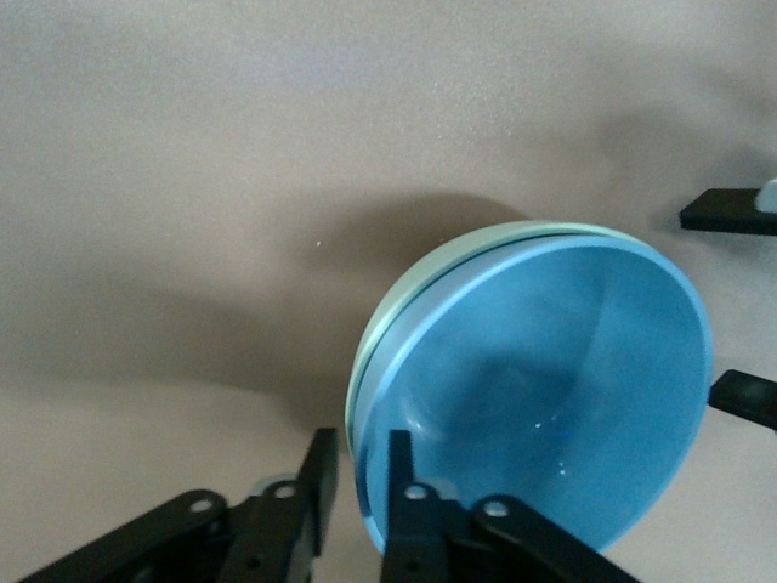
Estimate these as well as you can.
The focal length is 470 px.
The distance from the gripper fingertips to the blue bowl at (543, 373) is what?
9.3 centimeters
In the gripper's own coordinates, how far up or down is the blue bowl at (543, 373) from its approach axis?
up 2.4 centimeters
